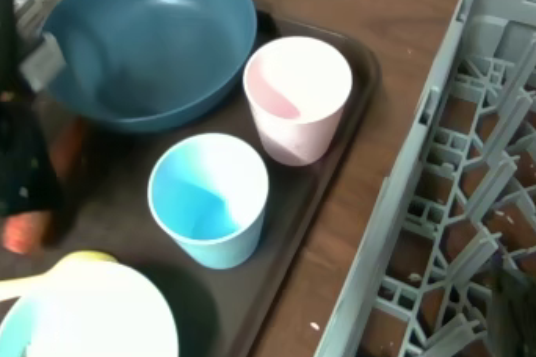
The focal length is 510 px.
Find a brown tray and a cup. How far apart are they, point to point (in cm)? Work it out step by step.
Brown tray: at (220, 298), depth ≈ 36.2 cm
Cup: at (296, 77), depth ≈ 38.8 cm
Gap in the image plane ≈ 17.0 cm
Depth gap = 38.8 - 36.2 = 2.6 cm
Straight-line distance = √(gap in the image plane² + depth gap²) = √(17.0² + 2.6²) = 17.2 cm
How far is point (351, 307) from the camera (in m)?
0.26
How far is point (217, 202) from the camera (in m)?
0.38
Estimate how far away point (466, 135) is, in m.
0.40
